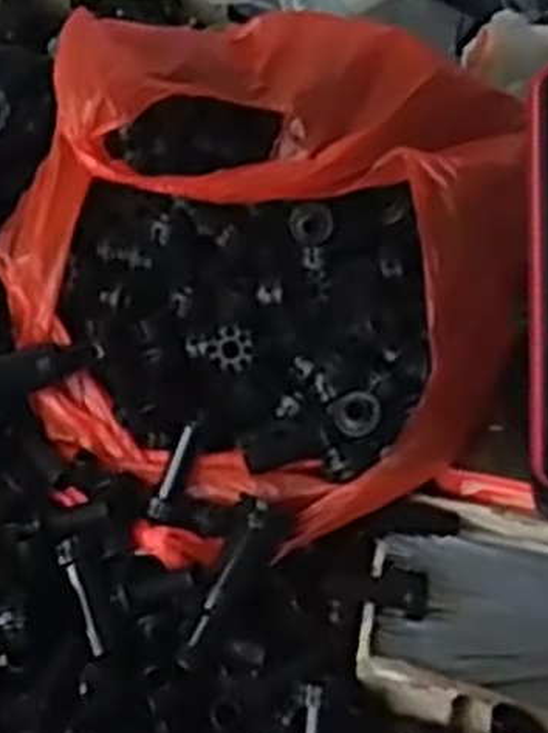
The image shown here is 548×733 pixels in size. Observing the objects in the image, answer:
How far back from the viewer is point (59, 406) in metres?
0.480

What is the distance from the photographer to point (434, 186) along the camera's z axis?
477 mm

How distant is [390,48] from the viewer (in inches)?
20.95

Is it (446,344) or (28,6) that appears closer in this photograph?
(446,344)

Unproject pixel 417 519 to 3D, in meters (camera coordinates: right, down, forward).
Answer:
(0.059, 0.062, 0.487)

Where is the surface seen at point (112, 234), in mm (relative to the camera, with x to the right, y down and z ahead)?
(-70, -57, 501)

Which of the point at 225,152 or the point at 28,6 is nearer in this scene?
the point at 225,152

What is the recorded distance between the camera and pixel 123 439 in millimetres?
477

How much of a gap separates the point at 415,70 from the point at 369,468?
0.188 m

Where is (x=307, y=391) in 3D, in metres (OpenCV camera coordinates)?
(0.014, 0.010, 0.493)

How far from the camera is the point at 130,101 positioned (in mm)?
452

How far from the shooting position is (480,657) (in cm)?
45.0

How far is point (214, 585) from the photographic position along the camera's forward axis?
437 millimetres

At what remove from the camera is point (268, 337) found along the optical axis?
0.490 m

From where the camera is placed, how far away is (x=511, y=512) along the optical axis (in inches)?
19.17

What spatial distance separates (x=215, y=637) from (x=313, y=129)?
0.706 ft

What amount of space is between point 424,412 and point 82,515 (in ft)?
0.453

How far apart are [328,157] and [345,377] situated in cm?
9.4

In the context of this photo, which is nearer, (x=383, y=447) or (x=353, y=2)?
(x=383, y=447)

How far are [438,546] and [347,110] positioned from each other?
18.9 cm

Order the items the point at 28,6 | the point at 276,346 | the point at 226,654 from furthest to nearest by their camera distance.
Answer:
the point at 28,6
the point at 276,346
the point at 226,654

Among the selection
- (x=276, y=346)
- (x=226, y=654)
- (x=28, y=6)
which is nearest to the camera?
(x=226, y=654)

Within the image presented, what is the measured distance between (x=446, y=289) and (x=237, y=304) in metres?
0.090
